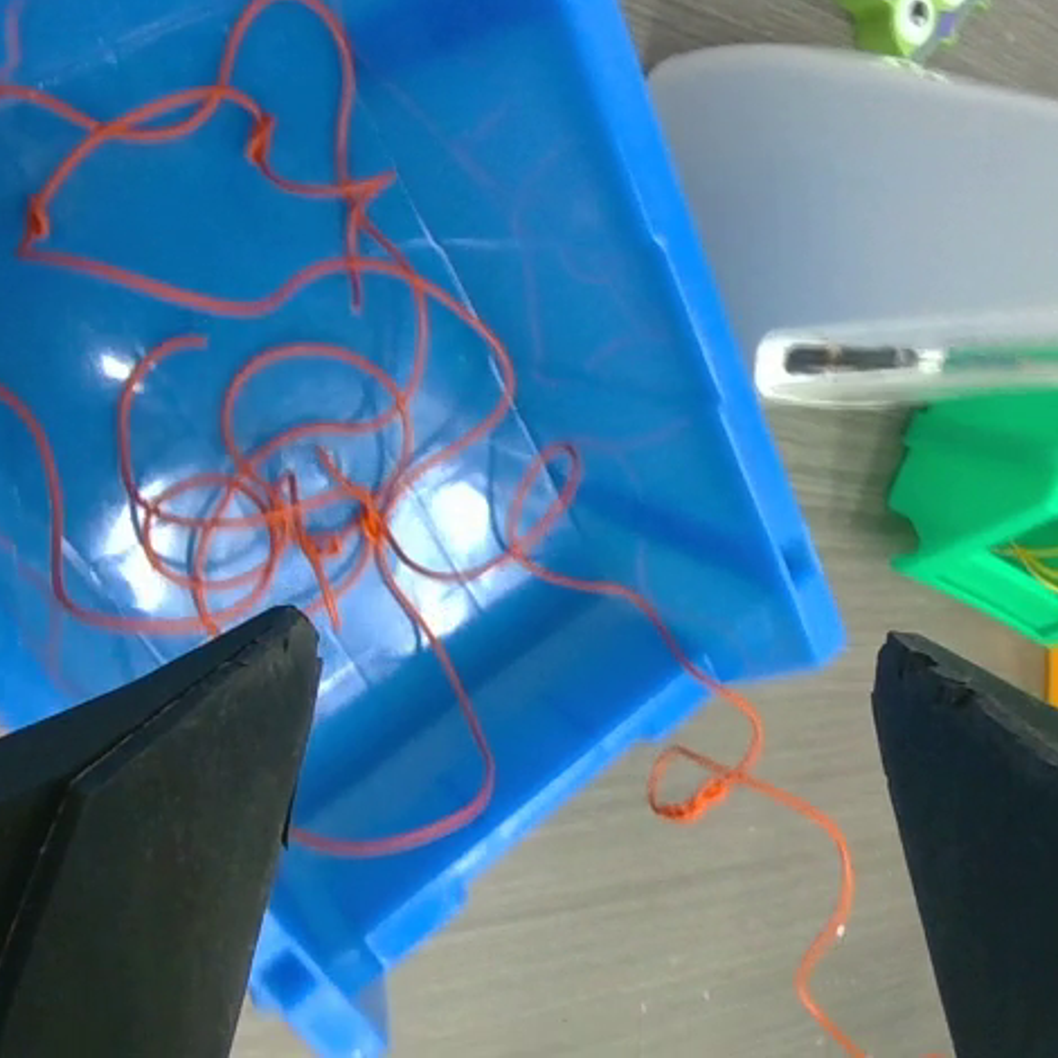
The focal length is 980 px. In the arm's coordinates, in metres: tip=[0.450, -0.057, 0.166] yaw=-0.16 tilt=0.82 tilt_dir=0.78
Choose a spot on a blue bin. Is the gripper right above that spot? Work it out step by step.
Blue bin: at (554, 129)
Where the gripper would land: (311, 475)
Offset right in the image ≈ 0.028 m
Offset up in the image ≈ 0.083 m
Image right, in the arm's axes = (cos(yaw), sin(yaw)) = (cos(-0.16), sin(-0.16)) = (0.987, -0.159)
Image up, in the arm's axes = (-sin(yaw), cos(yaw)) = (0.159, 0.987)
Move = offset right × image right + offset up × image up = 0.028 × (0.987, -0.159) + 0.083 × (0.159, 0.987) = (0.041, 0.077) m
Goal = tip + move = (0.450, -0.057) + (0.041, 0.077) = (0.491, 0.020) m
Distance to move = √(0.041² + 0.077²) = 0.087 m
Lined up (within 0.02 m)? 0.087 ≥ 0.02, so no
